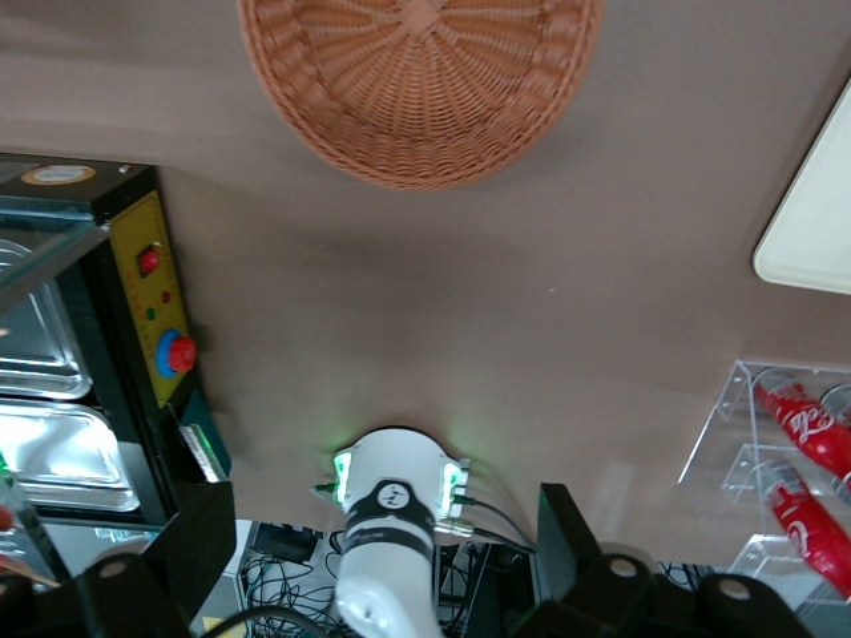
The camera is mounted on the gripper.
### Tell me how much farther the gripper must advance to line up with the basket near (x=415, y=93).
0.358 metres.

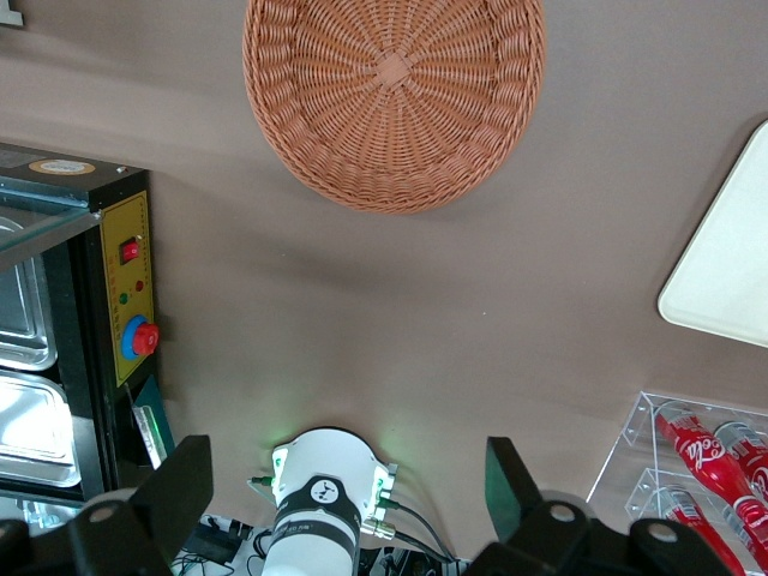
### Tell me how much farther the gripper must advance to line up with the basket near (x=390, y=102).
0.375 metres.

